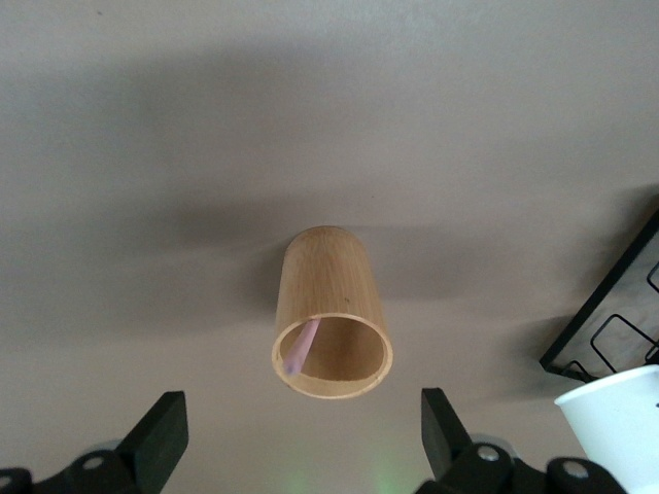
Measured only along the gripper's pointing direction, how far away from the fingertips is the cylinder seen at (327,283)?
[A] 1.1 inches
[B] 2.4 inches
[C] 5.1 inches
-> C
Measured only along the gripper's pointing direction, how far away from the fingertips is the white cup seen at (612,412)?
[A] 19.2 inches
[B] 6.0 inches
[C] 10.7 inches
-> B
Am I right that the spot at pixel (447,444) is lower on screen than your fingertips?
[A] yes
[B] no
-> A
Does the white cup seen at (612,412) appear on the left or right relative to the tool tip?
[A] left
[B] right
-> B
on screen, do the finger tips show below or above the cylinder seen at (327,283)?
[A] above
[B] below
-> B
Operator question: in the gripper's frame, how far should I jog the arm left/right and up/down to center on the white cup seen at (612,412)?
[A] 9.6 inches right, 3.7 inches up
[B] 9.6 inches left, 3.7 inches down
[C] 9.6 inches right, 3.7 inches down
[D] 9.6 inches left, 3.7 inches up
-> C
